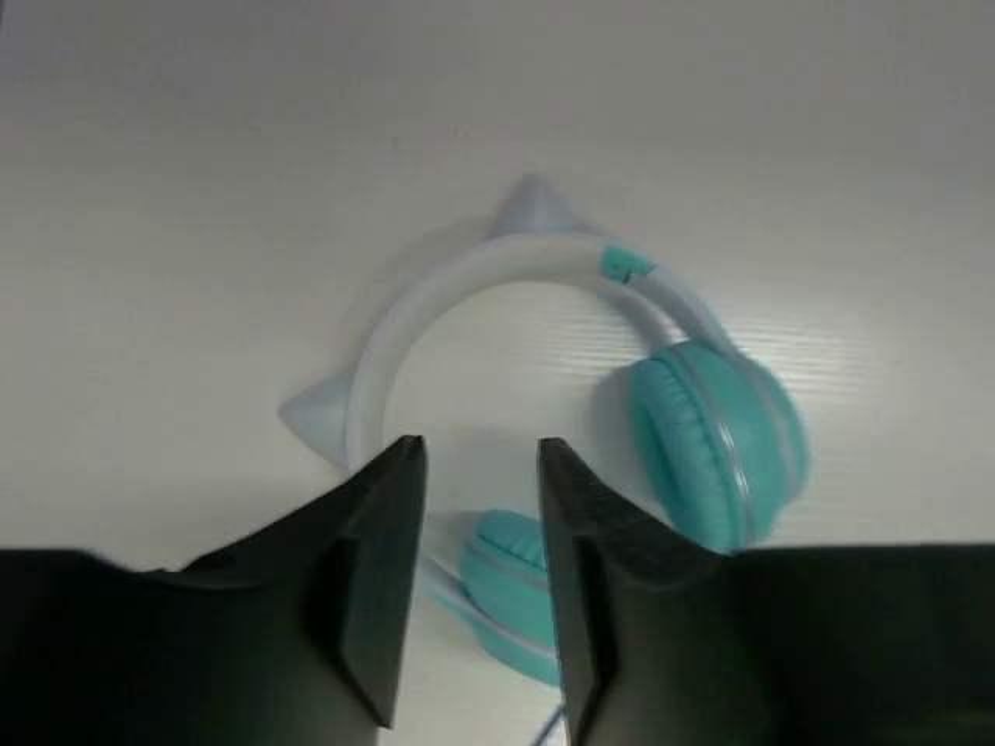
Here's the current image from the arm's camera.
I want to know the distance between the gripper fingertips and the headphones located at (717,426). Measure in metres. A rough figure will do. I estimate 0.11 m.
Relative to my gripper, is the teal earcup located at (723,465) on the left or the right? The teal earcup located at (723,465)? right.
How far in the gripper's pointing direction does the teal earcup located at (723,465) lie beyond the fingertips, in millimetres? Estimated 30 mm.
